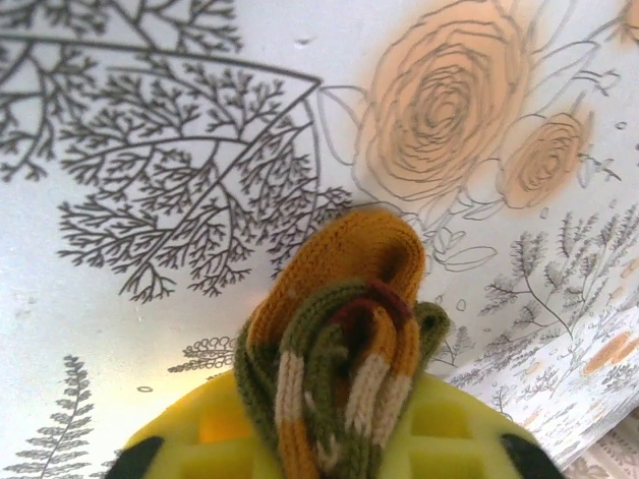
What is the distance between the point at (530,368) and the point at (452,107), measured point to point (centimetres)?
Approx. 17.2cm.
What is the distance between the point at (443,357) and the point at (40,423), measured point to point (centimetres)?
Approx. 11.8cm.
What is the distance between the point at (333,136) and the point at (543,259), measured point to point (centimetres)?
Approx. 10.2cm.
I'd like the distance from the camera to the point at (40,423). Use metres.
Approx. 0.076m.
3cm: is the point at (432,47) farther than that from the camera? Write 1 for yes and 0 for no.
1
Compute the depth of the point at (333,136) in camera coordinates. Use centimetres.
Approx. 6.9cm.
